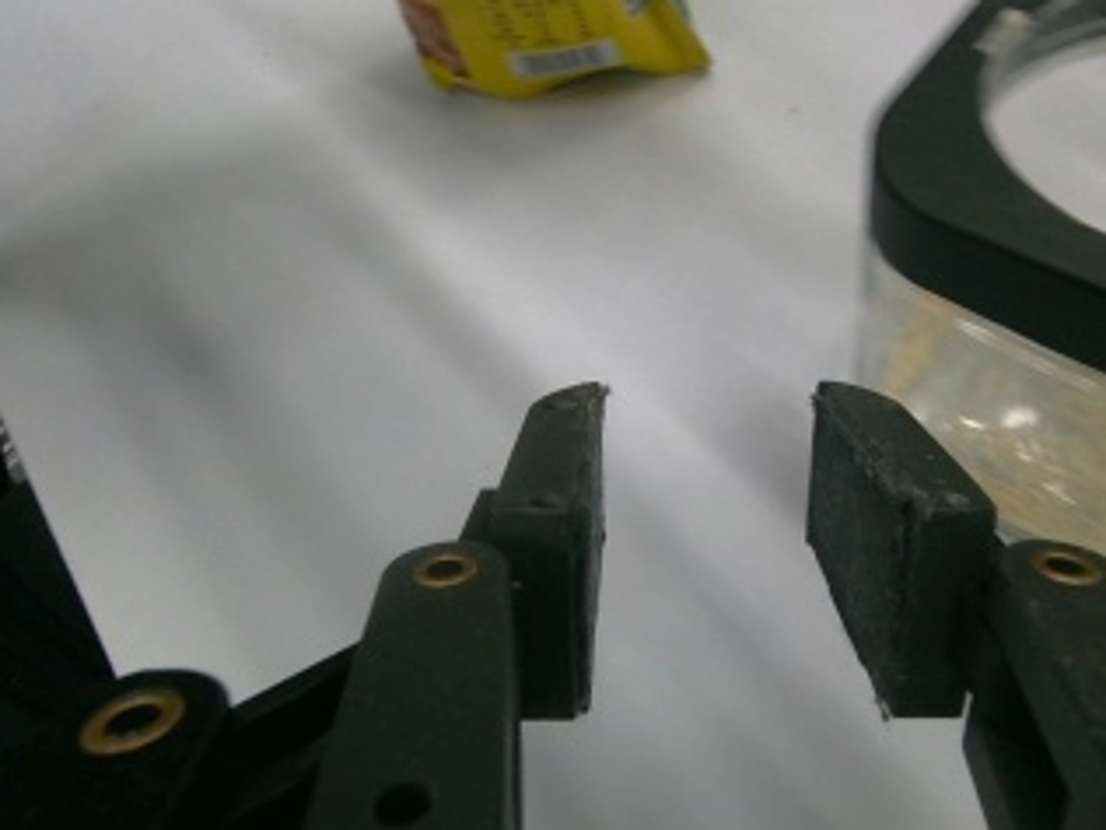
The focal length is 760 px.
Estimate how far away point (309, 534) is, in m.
0.190
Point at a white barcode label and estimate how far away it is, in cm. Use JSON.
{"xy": [596, 54], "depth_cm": 22.7}
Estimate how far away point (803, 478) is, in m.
0.171
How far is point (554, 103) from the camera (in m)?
0.252
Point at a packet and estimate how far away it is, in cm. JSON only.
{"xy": [509, 43], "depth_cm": 22.3}
